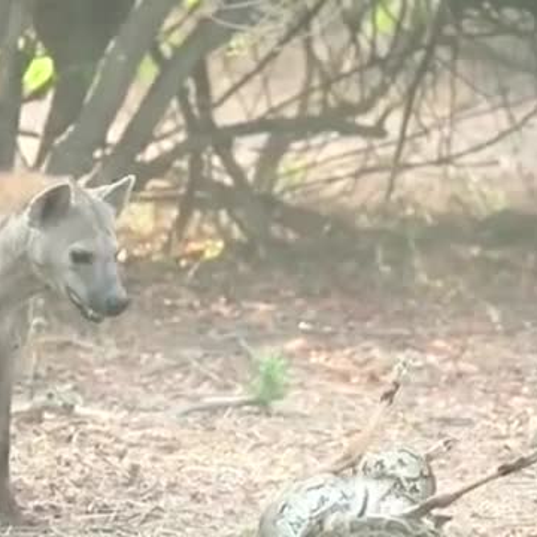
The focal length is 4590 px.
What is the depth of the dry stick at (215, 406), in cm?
1518.7
